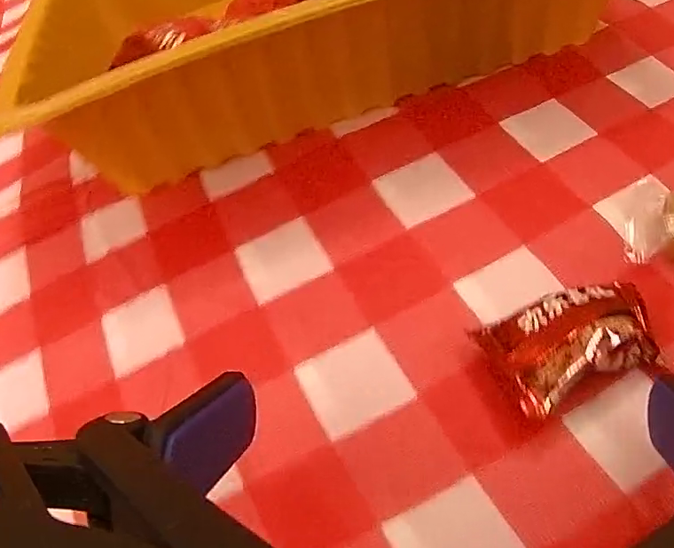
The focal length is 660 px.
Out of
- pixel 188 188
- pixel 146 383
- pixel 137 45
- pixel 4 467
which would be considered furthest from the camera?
pixel 137 45

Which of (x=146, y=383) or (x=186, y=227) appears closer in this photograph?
(x=146, y=383)

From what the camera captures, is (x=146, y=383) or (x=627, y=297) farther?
(x=146, y=383)

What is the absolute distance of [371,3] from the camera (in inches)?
8.41

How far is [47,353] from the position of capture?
22.5 cm

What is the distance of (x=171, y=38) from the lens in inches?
11.33

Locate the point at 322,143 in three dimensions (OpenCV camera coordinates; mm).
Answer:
(-6, -52, 261)

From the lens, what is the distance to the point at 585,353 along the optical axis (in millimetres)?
164

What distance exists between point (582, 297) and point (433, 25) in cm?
12.0

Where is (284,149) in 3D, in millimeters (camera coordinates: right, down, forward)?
(-22, -50, 264)

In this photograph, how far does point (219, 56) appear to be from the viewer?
21.4cm

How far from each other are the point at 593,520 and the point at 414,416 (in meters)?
0.057

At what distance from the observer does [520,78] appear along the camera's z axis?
261mm

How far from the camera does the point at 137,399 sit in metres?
0.205

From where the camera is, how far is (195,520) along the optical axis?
0.246 feet

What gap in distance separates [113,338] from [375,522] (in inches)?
4.44

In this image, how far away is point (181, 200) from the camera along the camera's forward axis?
0.258 metres

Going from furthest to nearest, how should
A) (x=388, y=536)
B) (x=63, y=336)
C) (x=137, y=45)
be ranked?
(x=137, y=45), (x=63, y=336), (x=388, y=536)

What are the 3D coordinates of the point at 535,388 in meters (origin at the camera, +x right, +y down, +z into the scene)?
(0.050, 0.030, 0.163)

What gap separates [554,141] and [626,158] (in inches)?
1.11

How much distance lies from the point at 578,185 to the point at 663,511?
11.9 cm

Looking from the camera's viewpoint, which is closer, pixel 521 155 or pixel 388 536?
pixel 388 536

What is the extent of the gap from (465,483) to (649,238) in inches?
3.92
